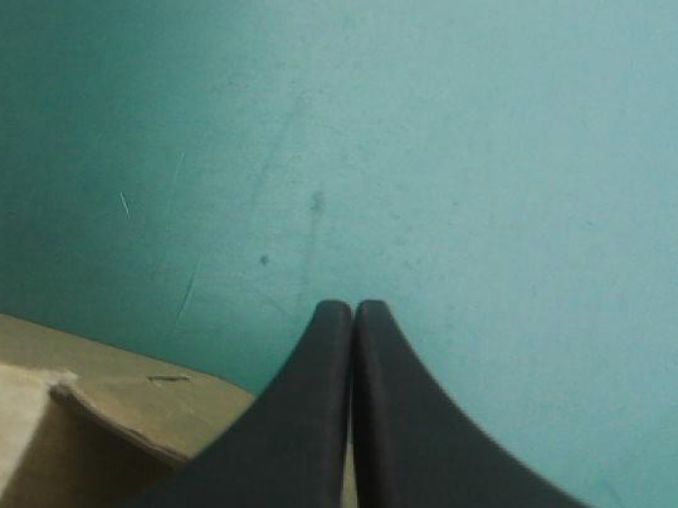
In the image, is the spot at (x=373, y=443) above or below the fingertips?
below
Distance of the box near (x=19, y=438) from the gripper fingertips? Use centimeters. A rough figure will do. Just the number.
7
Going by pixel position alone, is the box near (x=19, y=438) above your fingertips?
no
